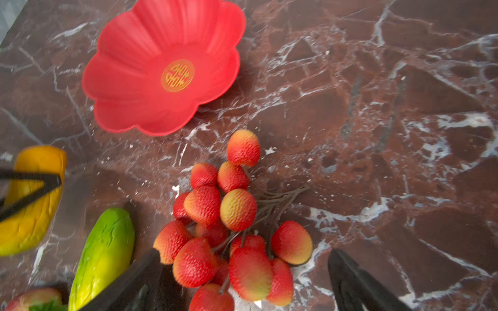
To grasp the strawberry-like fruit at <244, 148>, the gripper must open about 1.4 inches.
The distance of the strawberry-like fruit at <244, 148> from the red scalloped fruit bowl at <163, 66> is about 9.3 inches.
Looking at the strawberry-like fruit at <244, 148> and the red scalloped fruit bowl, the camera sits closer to the strawberry-like fruit.
